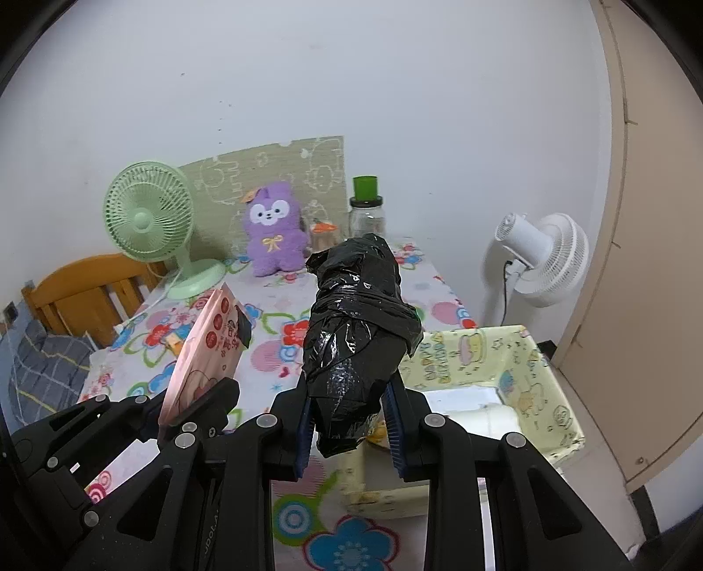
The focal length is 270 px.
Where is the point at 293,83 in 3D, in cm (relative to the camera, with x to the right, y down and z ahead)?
(-13.2, -51.1, 47.4)

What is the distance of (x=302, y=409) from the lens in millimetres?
84

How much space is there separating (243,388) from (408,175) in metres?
0.615

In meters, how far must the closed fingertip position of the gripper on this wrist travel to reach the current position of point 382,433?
0.144

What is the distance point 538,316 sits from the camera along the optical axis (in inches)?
39.46

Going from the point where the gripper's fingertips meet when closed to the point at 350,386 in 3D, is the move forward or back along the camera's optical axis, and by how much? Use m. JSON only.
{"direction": "back", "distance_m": 0.038}

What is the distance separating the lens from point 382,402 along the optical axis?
3.91 inches

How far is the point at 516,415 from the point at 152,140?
2.995 ft

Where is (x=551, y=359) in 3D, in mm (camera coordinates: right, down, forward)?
(1092, 313, 1140)

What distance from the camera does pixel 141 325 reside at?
0.463 meters

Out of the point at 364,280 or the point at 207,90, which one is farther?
the point at 207,90

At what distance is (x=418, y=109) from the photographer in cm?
53.8

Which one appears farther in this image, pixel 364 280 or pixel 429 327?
pixel 429 327

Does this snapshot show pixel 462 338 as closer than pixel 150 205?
Yes

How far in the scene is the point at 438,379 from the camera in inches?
11.07

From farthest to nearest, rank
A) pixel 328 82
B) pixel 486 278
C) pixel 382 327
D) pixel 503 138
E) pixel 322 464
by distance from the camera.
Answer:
pixel 486 278
pixel 503 138
pixel 328 82
pixel 322 464
pixel 382 327

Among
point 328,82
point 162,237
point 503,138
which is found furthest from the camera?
point 503,138

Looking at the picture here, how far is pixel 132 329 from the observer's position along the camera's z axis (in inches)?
17.84

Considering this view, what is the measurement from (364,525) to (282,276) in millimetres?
498

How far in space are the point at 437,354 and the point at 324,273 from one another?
185 mm

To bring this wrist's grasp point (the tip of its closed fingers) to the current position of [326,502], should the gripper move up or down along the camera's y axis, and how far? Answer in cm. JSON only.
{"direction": "down", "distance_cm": 15.9}

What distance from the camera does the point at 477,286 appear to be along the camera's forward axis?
0.863 meters

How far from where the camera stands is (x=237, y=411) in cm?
30.2

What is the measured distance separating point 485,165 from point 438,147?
157mm

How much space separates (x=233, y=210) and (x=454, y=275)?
2.259 feet

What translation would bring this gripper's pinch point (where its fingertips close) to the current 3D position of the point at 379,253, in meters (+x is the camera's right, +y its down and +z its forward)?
(0.014, -0.060, 0.002)

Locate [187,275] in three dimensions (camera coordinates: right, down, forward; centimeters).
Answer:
(-39.3, -6.3, 57.2)
